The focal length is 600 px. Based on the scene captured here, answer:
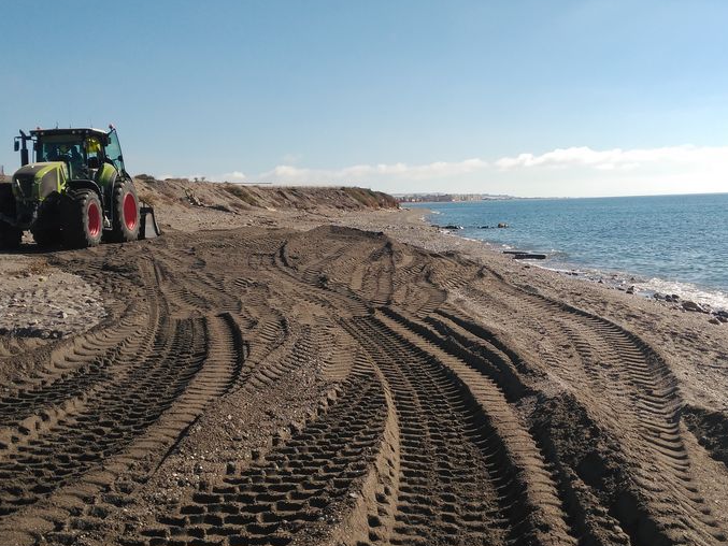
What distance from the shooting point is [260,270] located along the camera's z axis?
14.0 m

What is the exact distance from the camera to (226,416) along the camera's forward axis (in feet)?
16.9

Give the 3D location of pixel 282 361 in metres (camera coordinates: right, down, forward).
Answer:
(-0.90, 1.00, 6.82)

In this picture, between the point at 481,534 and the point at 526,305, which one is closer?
the point at 481,534

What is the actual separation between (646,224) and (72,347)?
190ft

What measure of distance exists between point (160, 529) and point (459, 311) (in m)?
7.05

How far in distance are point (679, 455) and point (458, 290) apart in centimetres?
788

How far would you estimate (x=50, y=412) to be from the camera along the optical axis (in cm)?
532

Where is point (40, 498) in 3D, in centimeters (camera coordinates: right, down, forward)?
(-202, 142, 394)

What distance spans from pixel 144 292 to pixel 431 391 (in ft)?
21.9

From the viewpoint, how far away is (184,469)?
425 cm

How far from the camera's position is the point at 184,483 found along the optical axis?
160 inches

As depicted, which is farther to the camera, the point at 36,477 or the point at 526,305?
the point at 526,305

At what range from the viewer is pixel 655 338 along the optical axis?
8.89m

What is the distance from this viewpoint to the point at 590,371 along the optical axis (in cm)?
703

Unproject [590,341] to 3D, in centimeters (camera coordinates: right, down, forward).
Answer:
(331, 100, 850)

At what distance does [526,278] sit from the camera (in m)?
15.1

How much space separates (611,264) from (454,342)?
17.2 m

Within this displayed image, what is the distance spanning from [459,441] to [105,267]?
401 inches

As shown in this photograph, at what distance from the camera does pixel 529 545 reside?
3.33m

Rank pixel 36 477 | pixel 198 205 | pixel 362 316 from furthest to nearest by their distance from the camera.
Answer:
1. pixel 198 205
2. pixel 362 316
3. pixel 36 477

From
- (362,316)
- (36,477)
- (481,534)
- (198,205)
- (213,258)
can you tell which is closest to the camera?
(481,534)

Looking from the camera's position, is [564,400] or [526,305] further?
[526,305]
